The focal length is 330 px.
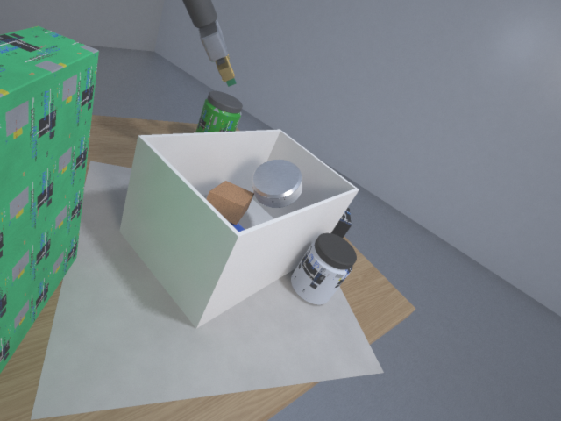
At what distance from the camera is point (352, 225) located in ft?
9.18

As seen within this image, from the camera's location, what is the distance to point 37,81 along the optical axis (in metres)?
0.22

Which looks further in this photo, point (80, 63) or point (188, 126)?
point (188, 126)

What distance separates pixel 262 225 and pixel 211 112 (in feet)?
1.37

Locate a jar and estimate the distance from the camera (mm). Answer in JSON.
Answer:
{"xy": [323, 268], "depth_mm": 513}

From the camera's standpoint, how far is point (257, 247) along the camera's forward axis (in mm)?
409

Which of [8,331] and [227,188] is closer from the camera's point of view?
[8,331]

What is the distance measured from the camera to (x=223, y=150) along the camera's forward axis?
0.56 meters

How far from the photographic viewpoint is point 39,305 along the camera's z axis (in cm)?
36.5

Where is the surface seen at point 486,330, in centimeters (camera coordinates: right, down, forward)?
(148.4, 86.4, 239.3)

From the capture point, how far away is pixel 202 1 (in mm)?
515

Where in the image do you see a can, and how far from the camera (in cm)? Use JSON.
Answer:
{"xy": [277, 183], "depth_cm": 54.3}

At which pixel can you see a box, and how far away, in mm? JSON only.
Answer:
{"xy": [230, 201], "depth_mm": 484}

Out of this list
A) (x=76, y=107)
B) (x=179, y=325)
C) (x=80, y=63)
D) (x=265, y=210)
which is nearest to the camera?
(x=80, y=63)

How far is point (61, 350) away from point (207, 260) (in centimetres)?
17.7

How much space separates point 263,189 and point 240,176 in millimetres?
127

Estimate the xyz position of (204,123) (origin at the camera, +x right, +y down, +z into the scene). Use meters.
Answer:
(-0.167, -0.192, 0.728)

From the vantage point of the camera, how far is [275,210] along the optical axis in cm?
70.0

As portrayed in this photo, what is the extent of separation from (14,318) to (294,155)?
47.8 centimetres

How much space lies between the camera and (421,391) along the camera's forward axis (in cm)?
171.6
